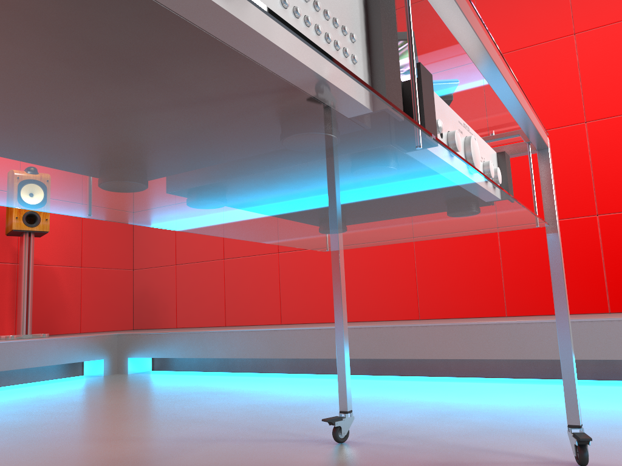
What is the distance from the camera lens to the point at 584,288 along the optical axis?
109 inches

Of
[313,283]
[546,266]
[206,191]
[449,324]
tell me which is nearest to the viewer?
[206,191]

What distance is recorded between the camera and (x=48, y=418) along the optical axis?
6.20 ft

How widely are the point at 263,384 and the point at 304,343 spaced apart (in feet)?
0.95

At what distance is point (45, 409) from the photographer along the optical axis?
2.08 m

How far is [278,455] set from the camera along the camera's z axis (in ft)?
4.08

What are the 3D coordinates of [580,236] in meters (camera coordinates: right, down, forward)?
(1.40, 0.02, 2.80)

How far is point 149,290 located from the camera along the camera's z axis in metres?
4.44

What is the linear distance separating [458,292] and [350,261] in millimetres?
728

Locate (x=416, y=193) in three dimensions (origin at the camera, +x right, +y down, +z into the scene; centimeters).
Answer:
(14, -5, 72)

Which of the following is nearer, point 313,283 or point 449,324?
point 449,324

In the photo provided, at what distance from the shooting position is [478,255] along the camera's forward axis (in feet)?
10.1

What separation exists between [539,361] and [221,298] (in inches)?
94.1

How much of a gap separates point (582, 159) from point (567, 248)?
48 centimetres

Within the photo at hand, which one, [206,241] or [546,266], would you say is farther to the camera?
[206,241]

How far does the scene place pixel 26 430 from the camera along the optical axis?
169cm

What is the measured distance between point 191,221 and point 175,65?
0.54 metres

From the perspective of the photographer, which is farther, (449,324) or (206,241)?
(206,241)

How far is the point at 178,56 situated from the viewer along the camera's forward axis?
0.31 metres

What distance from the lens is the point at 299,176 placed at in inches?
23.7

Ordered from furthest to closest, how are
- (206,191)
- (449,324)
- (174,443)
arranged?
(449,324), (174,443), (206,191)

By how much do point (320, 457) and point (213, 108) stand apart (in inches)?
40.0

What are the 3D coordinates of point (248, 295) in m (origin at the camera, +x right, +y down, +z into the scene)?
(-0.46, 0.45, 3.90)
